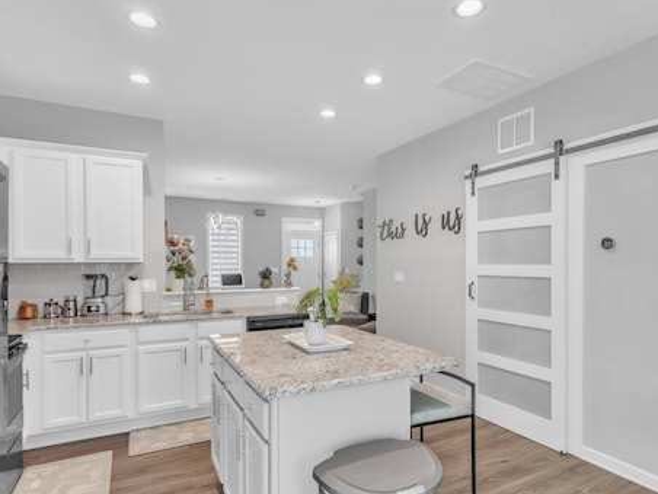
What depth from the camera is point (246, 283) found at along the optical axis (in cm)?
974

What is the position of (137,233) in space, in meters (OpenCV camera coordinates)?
(-1.64, -0.10, 3.77)

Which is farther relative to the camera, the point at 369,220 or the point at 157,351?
the point at 369,220

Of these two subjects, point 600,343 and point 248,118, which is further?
point 248,118

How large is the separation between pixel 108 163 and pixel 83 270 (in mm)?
975

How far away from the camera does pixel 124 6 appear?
240cm

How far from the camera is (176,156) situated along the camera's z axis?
568 centimetres

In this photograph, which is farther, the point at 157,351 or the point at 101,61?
the point at 157,351

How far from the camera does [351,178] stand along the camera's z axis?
699 cm

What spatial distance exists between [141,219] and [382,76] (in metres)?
2.33

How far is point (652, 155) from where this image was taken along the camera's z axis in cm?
252

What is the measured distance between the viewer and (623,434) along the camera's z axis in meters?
2.58

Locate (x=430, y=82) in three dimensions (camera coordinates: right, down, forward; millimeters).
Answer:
(769, -1231, 3264)

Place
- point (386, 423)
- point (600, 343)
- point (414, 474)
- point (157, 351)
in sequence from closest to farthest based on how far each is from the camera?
point (414, 474), point (386, 423), point (600, 343), point (157, 351)

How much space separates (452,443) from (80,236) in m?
3.38

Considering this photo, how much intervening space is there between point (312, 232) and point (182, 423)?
702cm

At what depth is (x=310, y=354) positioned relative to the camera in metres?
2.06

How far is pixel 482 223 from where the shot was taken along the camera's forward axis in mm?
3739

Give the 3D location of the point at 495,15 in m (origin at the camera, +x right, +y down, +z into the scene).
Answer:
(0.92, -1.27, 2.39)

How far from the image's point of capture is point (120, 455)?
121 inches

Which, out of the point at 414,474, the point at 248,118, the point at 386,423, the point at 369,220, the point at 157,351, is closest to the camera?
the point at 414,474

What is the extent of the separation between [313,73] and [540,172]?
1851 mm

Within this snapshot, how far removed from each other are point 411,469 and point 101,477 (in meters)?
2.32
